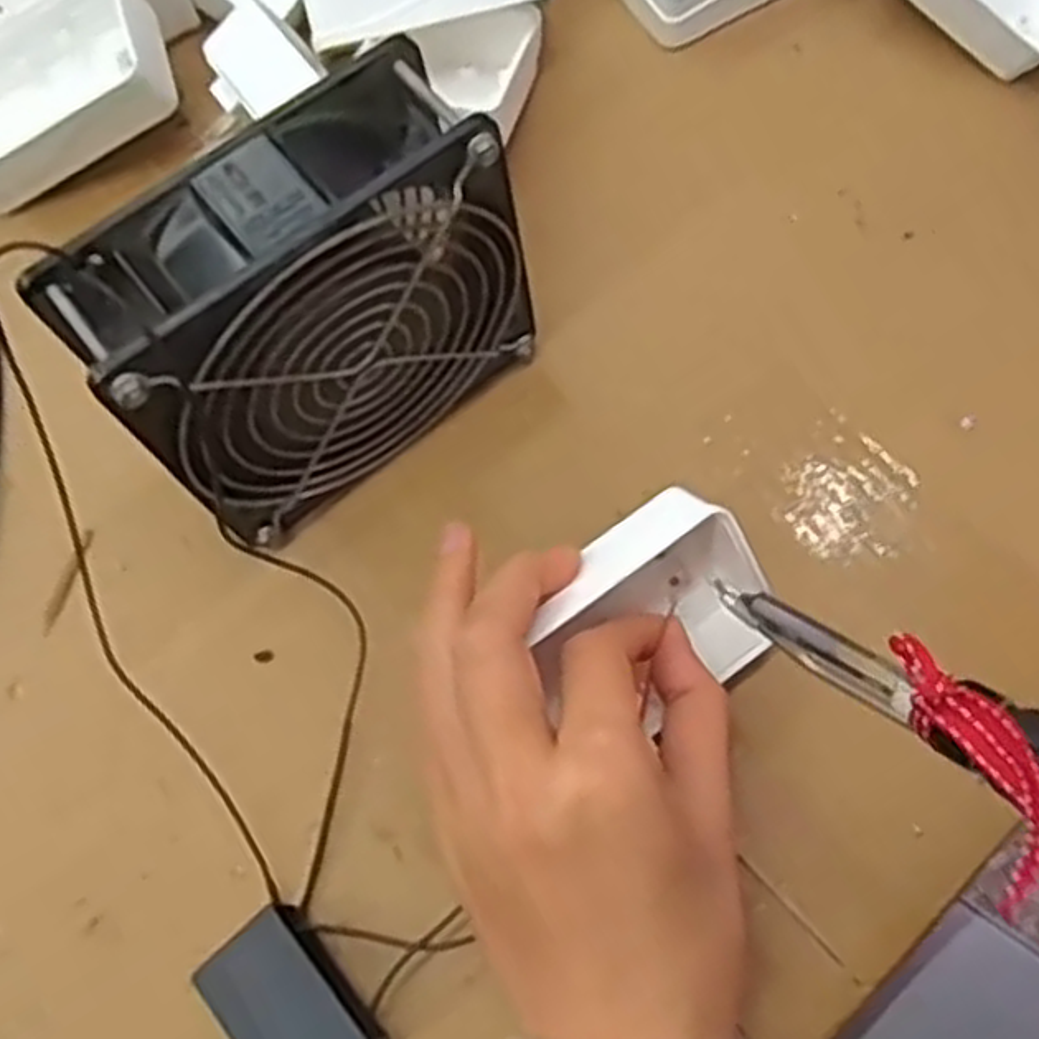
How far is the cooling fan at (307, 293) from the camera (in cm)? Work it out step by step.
Edge pixels: (117, 422), (502, 139)
Real size ~ 14.1 cm
Size in the image = sqrt((502 - 117)**2 + (422 - 139)**2) = 478 px
Focal length ~ 1110 px
Depth = focal length * real size / size in the image = 1110 * 14.1 / 478 = 32.7 cm
